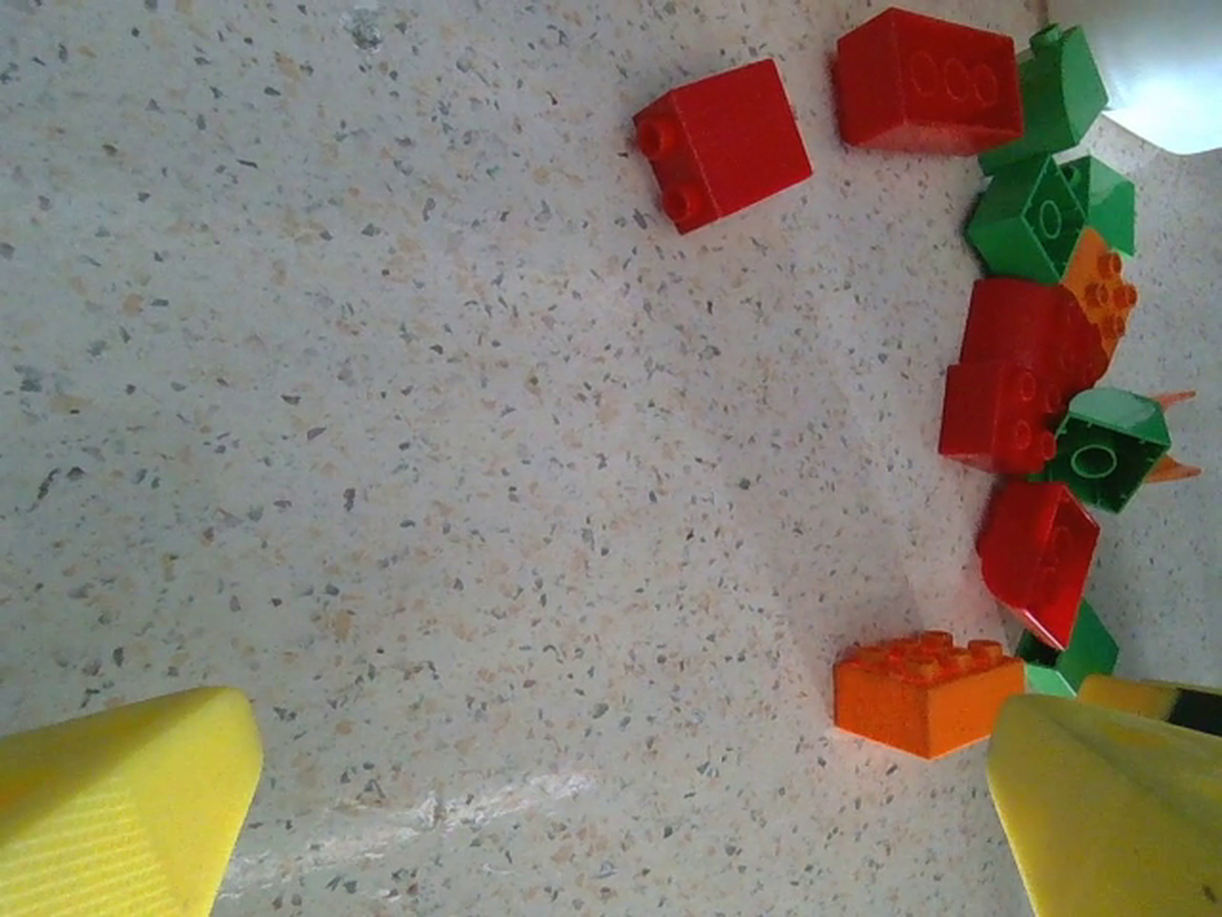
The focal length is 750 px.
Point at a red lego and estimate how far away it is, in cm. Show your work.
Pixel: (718, 138)
Opposite edges: (697, 82), (746, 204)
Span in the image = √((746 − 697)² + (204 − 82)²) = 131 px
Physical span ≈ 3.1 cm
Distance = focal length × physical span ÷ span in the image = 750 × 3.1 ÷ 131 = 17.7 cm
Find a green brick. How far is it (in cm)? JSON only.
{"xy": [1024, 230], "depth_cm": 24.1}
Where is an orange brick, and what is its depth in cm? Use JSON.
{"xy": [923, 696], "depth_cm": 19.5}
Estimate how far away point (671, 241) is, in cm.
18.9
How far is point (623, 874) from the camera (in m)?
0.178
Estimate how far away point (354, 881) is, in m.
0.144
